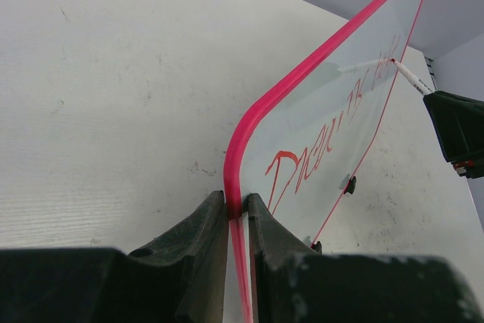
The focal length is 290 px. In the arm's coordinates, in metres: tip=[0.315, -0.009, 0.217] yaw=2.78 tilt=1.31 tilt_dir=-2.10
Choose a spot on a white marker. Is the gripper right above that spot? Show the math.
White marker: pixel (423, 91)
Where the gripper would land: (143, 239)
Error right in the picture: about 0.257 m
Error up in the picture: about 0.170 m
Picture right, in the arm's axes = (cos(yaw), sin(yaw)) = (cos(2.78), sin(2.78)) = (-0.935, 0.354)
Picture up, in the arm's axes = (-sin(yaw), cos(yaw)) = (-0.354, -0.935)
Move = error right * picture right + error up * picture up = 0.257 * (-0.935, 0.354) + 0.170 * (-0.354, -0.935) = (-0.300, -0.068) m
New position = tip + move = (0.315, -0.009) + (-0.300, -0.068) = (0.015, -0.077) m
Length of the move = sqrt((-0.300)^2 + (-0.068)^2) = 0.308 m
Lined up (within 0.02 m)? 0.308 >= 0.02, so no
